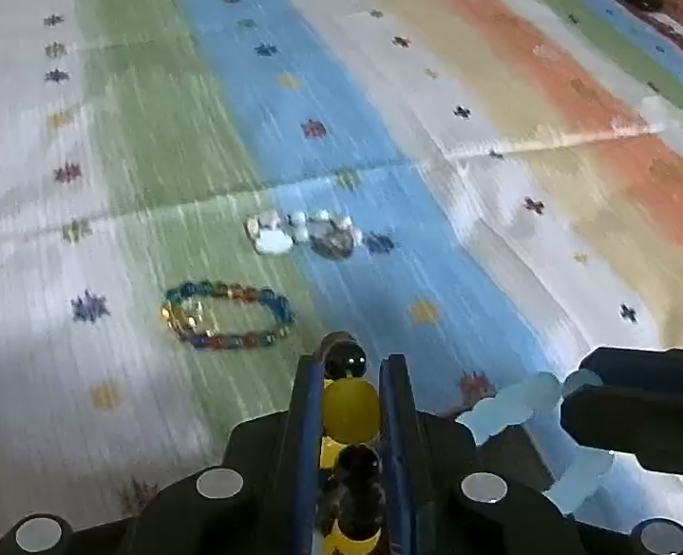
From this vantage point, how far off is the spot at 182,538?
7 cm

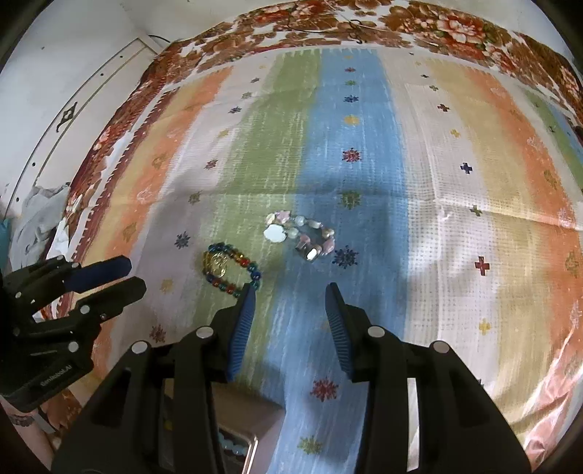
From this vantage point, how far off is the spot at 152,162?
34 cm

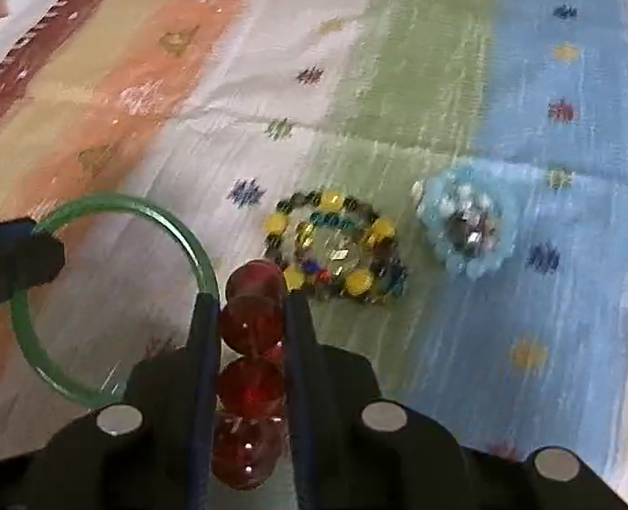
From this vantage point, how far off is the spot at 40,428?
28 cm

